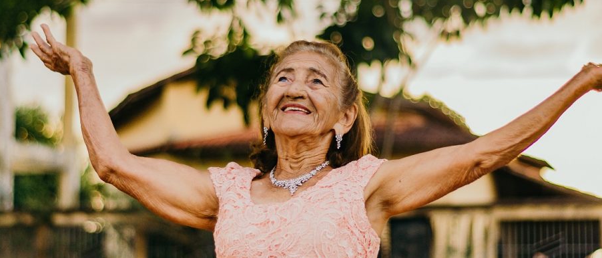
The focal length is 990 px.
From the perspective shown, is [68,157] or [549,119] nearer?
[549,119]

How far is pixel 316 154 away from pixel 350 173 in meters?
0.16

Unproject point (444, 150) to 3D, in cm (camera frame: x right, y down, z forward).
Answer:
(33, 5, 229)

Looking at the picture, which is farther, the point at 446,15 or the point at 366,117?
the point at 446,15

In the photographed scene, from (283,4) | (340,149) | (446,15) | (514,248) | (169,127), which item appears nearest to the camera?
(340,149)

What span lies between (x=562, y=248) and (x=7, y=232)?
674 cm

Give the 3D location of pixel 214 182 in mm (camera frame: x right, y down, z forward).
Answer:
(-217, 135, 2491)

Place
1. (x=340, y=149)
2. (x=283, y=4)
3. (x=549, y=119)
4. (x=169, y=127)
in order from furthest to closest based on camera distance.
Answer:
(x=169, y=127), (x=283, y=4), (x=340, y=149), (x=549, y=119)

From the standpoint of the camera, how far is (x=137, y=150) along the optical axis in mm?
18206

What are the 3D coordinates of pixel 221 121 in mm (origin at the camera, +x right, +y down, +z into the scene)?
(-1441, -127, 17899)

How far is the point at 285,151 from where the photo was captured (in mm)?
2531

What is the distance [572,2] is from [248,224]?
508 cm

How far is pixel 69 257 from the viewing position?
12200 mm

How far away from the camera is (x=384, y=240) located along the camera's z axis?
10630mm

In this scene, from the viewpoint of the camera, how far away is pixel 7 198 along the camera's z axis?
16096 millimetres

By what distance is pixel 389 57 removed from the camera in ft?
25.5

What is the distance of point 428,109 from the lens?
16.9m

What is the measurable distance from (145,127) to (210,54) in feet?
38.8

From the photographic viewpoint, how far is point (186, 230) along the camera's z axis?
1167 centimetres

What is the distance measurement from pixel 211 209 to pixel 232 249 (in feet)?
0.77

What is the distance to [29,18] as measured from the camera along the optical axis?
7.28 metres

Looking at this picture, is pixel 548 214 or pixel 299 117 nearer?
pixel 299 117

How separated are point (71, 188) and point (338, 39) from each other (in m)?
13.9
